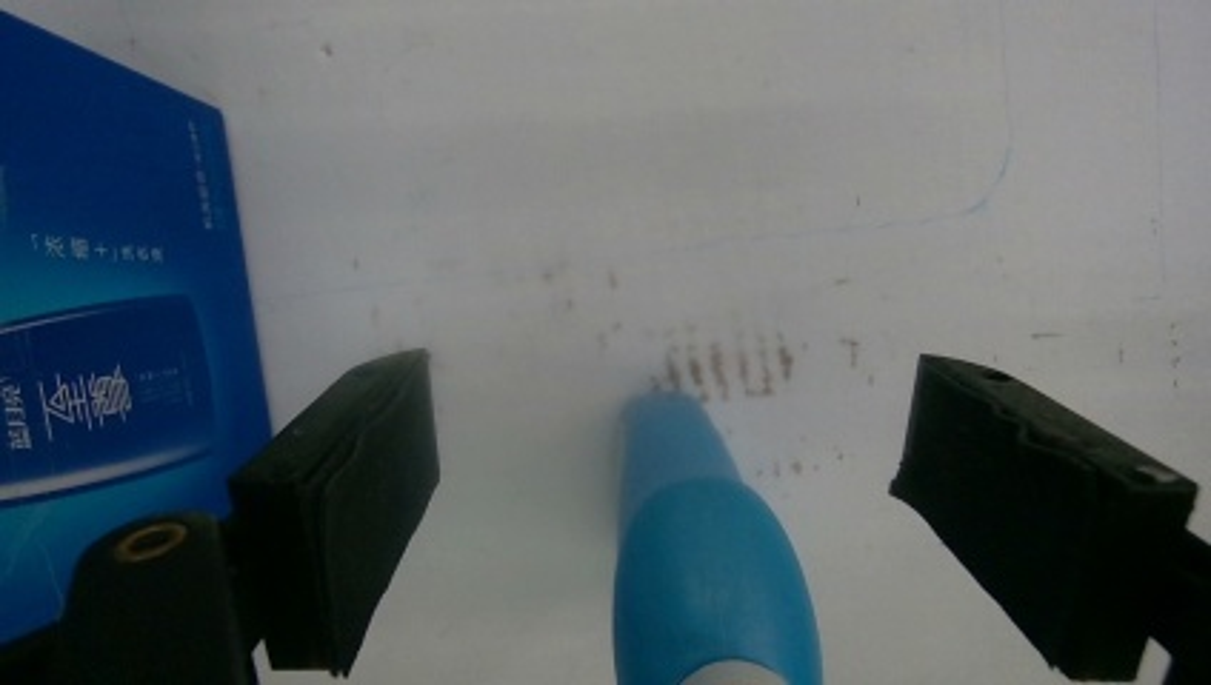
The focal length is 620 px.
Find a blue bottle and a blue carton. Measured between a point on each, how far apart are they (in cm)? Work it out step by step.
Blue bottle: pixel (712, 600), depth ≈ 14.8 cm
Blue carton: pixel (132, 389), depth ≈ 22.3 cm
Gap in the image plane ≈ 20.2 cm
Depth gap = 22.3 - 14.8 = 7.5 cm
Total distance = √(gap in the image plane² + depth gap²) = √(20.2² + 7.5²) = 21.5 cm
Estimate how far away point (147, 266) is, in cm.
23.5
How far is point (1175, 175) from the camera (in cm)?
30.1
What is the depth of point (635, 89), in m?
0.297
